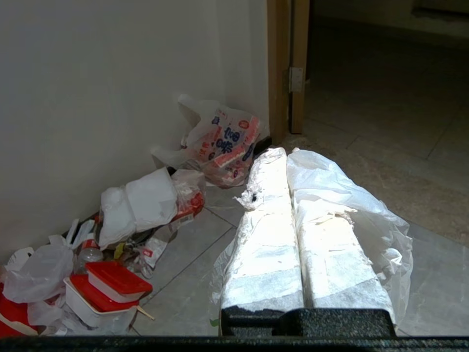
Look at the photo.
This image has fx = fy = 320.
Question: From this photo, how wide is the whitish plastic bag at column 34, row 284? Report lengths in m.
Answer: Approximately 0.180 m

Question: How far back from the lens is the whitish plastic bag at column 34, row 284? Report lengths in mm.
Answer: Approximately 742 mm

